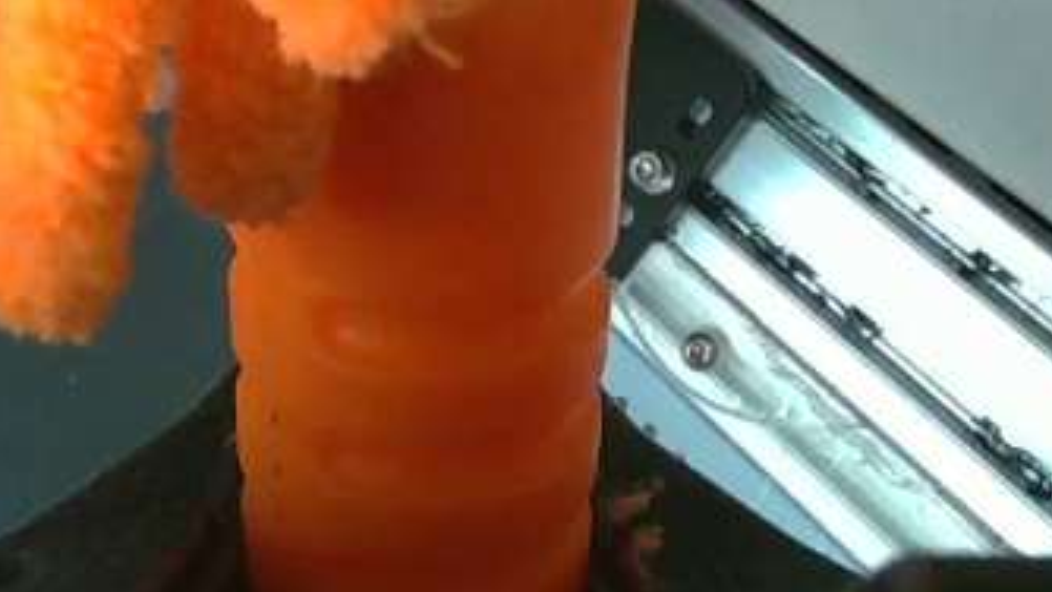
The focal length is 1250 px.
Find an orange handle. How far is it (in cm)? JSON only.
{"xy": [420, 319], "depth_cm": 7.5}
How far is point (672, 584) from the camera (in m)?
0.076
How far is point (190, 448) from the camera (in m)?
0.101
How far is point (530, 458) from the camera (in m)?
0.080
